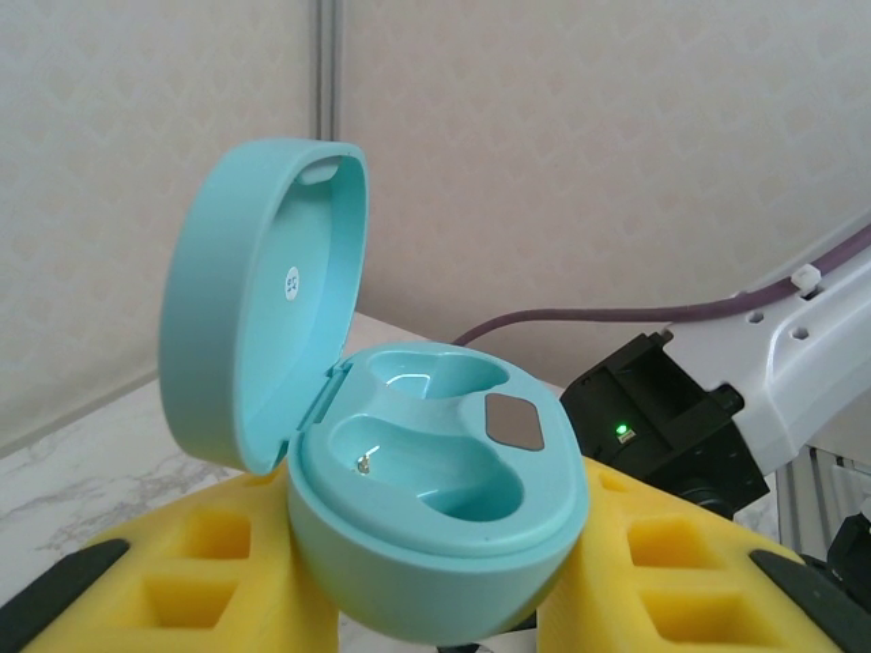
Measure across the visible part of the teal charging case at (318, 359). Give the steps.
Real size ≈ 6.1 cm
Endpoints: (194, 202), (523, 618)
Apparent size = √((523 − 194)² + (618 − 202)²) = 530 px
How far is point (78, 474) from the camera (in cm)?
51.3
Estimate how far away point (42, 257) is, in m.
0.527
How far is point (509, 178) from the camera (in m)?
0.735
